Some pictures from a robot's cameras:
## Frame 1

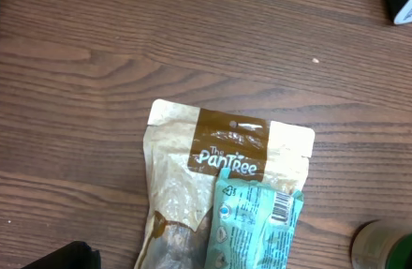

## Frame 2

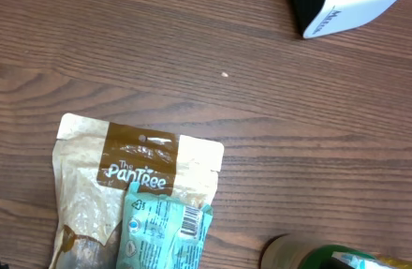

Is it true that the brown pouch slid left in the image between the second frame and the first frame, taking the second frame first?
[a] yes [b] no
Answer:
[b] no
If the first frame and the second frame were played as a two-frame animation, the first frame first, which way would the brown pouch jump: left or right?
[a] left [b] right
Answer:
[a] left
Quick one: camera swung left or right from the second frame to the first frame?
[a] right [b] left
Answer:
[b] left
